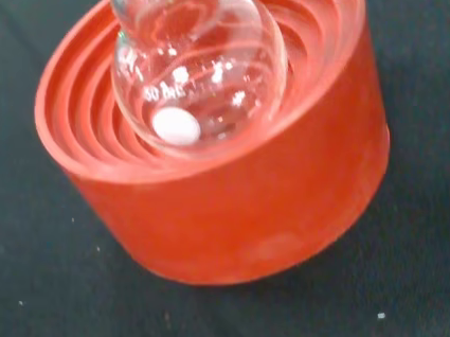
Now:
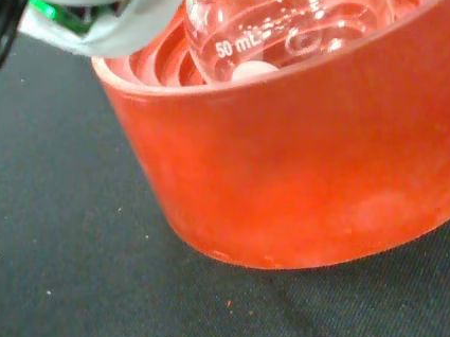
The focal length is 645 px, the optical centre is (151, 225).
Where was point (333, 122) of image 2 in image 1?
[233, 198]
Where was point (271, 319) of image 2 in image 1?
[199, 330]
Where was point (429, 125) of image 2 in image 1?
[308, 188]
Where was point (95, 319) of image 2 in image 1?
[62, 329]
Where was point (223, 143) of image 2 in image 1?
[152, 211]
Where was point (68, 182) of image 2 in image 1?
[24, 188]
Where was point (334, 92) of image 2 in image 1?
[232, 180]
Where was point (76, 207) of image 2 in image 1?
[35, 215]
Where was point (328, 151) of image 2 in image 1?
[232, 214]
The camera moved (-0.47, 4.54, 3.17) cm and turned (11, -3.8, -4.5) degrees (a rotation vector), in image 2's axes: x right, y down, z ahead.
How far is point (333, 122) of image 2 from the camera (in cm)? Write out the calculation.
In image 1: (233, 198)
Lens distortion: small
Without the rotation = (233, 198) rotated by (-11, 3.8, 4.5) degrees = (275, 331)
Disparity in y = 331 − 122 = 209 px
Pixels from centre = 331 − 225 = 106 px
Depth = (focal length × move down − pixels from centre × move ahead) / disparity = (645 × 4.54 − 106 × 3.17) / 209 = (2928.3 − 336.02) / 209 = 2592.28 / 209 = 12.4 cm
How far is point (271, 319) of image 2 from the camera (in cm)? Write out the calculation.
In image 1: (199, 330)
Lens distortion: small
Without the rotation = (199, 330) rotated by (-11, 3.8, 4.5) degrees = (232, 470)
Disparity in y = 470 − 319 = 151 px
Pixels from centre = 470 − 225 = 245 px
Depth = (focal length × move down − pixels from centre × move ahead) / disparity = (645 × 4.54 − 245 × 3.17) / 151 = (2928.3 − 776.65) / 151 = 2151.65 / 151 = 14.2 cm
